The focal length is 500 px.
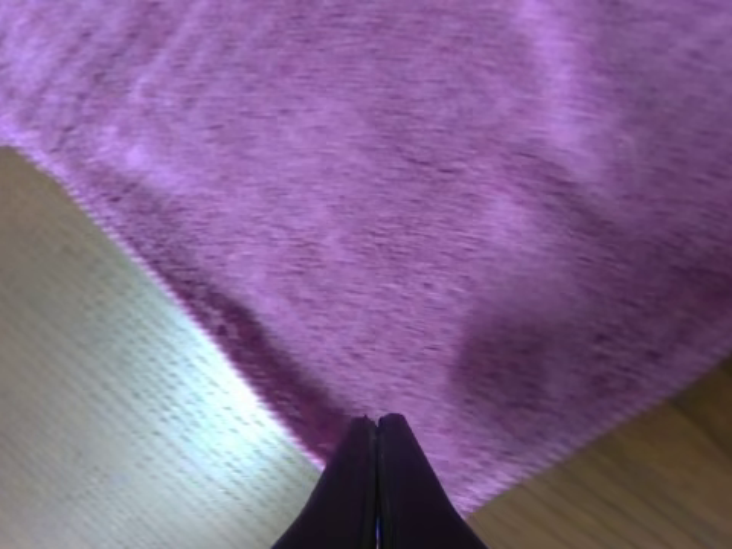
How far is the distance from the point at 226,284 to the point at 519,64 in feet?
0.301

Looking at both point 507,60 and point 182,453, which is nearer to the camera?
point 507,60

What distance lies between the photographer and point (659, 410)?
0.384 feet

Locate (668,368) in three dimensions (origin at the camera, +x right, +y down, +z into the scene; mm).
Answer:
(71, 22, 114)

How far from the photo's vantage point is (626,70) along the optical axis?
10.5 centimetres

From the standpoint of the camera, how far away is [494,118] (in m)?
0.113

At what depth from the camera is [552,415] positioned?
12.3 cm

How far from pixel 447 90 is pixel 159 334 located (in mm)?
105

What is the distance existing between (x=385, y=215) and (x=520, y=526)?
0.090 metres

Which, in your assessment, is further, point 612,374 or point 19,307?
point 19,307

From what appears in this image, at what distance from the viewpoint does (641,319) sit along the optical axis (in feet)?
0.373

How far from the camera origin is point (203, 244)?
135 mm

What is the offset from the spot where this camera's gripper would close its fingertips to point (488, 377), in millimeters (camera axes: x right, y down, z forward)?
(30, -8, 30)

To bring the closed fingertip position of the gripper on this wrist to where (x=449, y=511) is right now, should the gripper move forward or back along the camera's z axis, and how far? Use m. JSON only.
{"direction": "back", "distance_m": 0.035}

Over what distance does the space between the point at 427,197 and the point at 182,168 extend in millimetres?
66

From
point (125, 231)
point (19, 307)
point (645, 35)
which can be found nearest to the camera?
point (645, 35)

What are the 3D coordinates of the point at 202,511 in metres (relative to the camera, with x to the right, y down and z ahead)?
(-0.052, 0.075, 0.157)

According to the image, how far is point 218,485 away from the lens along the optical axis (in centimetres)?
15.3

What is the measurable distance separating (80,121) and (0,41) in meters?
0.034

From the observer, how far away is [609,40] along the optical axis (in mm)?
104

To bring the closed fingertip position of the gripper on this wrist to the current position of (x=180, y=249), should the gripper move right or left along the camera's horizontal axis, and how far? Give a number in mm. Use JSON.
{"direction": "left", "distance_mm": 52}

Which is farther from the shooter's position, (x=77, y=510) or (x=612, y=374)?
(x=77, y=510)

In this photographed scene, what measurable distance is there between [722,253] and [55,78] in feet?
0.577

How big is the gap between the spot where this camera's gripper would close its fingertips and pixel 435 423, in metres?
0.039

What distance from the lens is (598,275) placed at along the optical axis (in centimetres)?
11.4

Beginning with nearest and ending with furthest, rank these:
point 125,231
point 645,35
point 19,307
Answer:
point 645,35, point 125,231, point 19,307

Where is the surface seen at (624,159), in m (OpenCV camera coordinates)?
(0.057, -0.025, 0.108)
